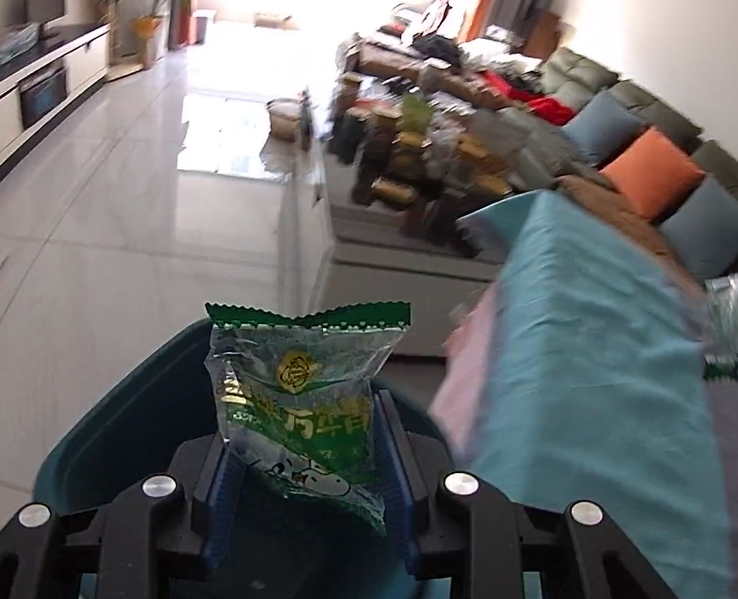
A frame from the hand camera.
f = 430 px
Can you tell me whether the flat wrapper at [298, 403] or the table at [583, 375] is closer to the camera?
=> the flat wrapper
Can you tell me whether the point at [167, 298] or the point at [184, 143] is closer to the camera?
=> the point at [167, 298]
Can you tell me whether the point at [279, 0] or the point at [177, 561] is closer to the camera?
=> the point at [177, 561]
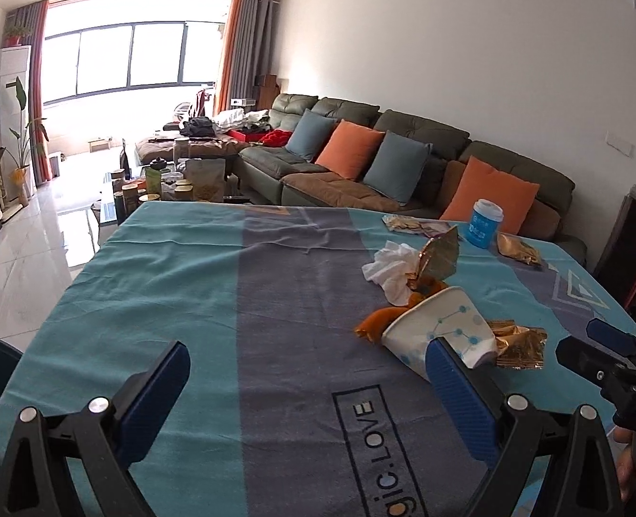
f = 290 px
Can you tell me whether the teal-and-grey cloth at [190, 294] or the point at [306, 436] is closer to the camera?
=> the point at [306, 436]
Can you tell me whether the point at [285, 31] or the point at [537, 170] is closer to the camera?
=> the point at [537, 170]
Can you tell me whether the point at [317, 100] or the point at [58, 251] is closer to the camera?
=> the point at [58, 251]
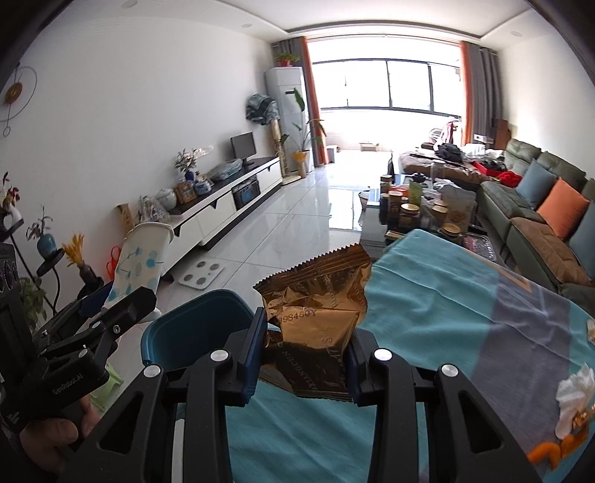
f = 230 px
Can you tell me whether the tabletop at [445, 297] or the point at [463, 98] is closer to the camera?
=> the tabletop at [445, 297]
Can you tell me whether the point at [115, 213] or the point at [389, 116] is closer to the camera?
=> the point at [115, 213]
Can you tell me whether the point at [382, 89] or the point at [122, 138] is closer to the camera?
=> the point at [122, 138]
